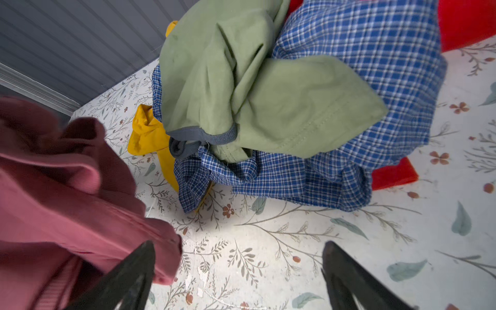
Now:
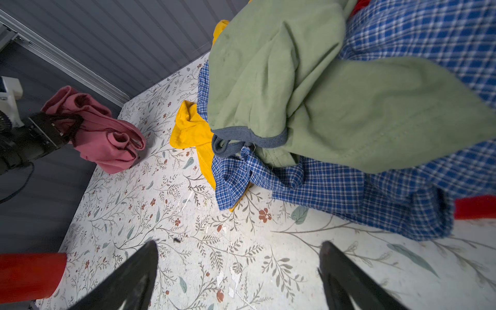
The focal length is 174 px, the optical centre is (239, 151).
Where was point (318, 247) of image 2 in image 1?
[276, 233]
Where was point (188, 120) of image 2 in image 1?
[147, 124]
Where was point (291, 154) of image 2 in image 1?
[243, 149]
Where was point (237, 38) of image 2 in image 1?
[184, 39]
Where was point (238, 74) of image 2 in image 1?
[188, 75]
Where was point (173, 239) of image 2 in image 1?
hidden
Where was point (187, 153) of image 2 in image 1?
[148, 159]
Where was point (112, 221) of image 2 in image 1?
hidden
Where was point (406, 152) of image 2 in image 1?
[328, 136]
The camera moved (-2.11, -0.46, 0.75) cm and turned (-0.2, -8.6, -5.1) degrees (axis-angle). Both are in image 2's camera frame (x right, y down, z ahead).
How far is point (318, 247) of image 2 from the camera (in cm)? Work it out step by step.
In image 1: (276, 233)
Lens distortion: small, but non-square pixels can throw off triangulation
Estimated depth ~ 19.6 cm
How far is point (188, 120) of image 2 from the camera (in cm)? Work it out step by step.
In image 1: (147, 124)
Lens distortion: small
With the camera's turn undone = (147, 124) rotated by (0.2, 8.6, 5.1) degrees = (181, 119)
Disparity in x = 181 - 188 = -7 px, too small to triangulate
Estimated depth ~ 41.0 cm
